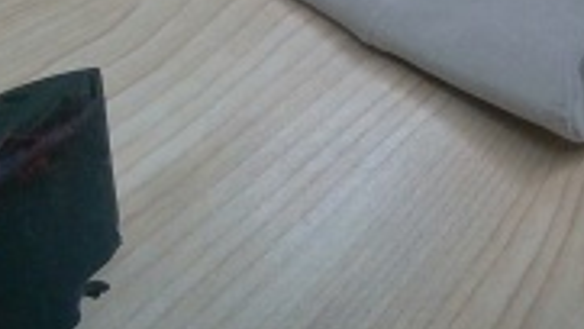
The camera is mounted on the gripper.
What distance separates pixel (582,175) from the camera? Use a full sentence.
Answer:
Pixel (582,175) lies at roughly 0.151 meters from the camera.
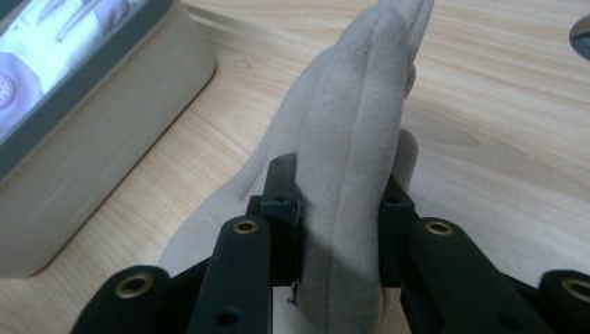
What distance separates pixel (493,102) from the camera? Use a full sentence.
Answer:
Pixel (493,102) lies at roughly 0.192 meters from the camera.
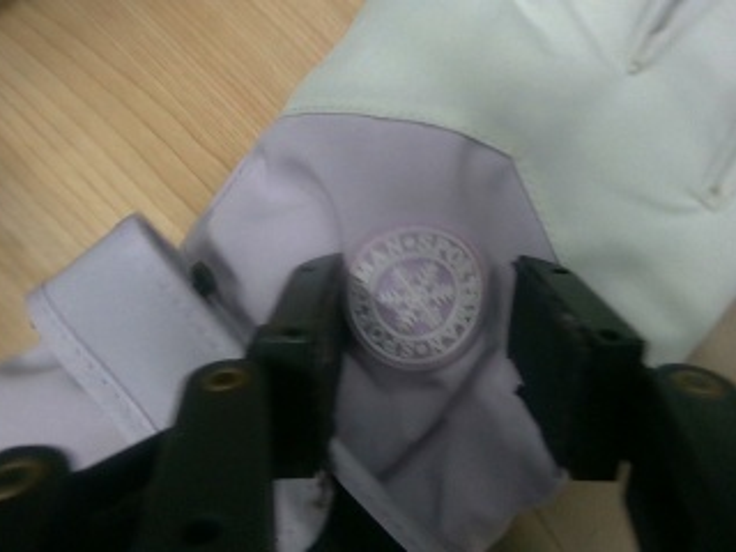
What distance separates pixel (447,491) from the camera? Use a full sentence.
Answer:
Pixel (447,491) lies at roughly 0.103 meters from the camera.
